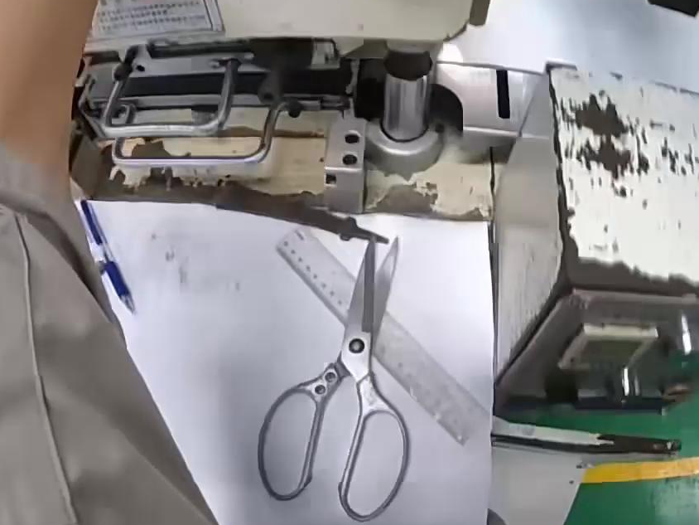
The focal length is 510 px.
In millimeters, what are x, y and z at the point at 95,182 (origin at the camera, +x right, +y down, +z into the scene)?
(-259, -79, 467)

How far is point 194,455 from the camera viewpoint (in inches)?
14.23

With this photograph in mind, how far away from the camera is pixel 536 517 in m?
0.868

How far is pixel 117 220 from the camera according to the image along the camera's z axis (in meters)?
0.448

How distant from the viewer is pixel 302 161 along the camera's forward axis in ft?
1.491

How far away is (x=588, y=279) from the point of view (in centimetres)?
22.5

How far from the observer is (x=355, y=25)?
0.289 meters

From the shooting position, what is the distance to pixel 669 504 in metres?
1.086

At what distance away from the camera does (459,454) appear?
349 millimetres

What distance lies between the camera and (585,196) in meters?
0.242
